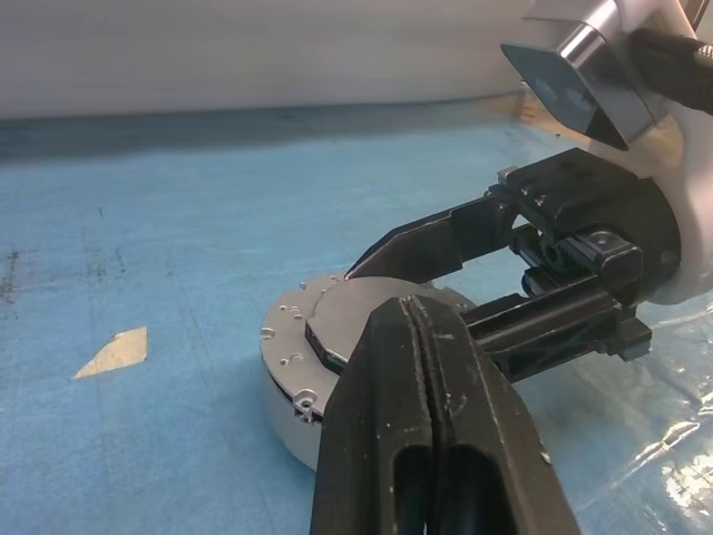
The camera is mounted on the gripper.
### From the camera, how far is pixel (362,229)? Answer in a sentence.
Along the camera's viewing axis, pixel (362,229) is 336 millimeters out.

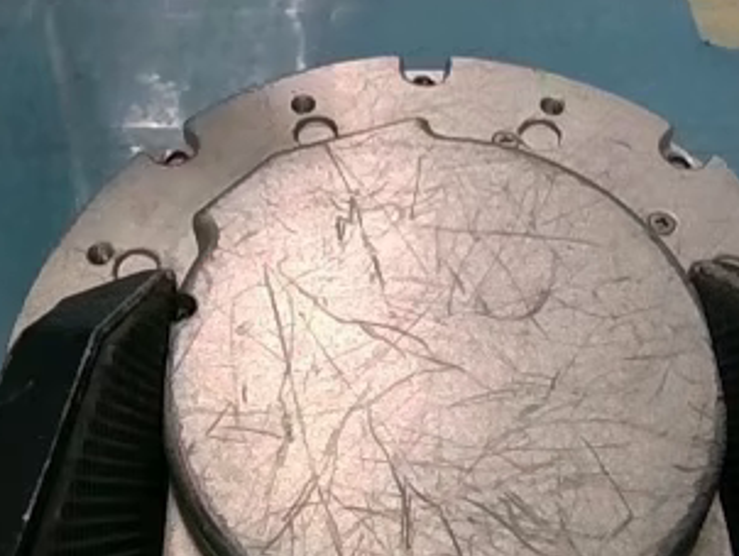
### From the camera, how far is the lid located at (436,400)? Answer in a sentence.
Along the camera's viewing axis, the lid located at (436,400) is 88 millimeters out.

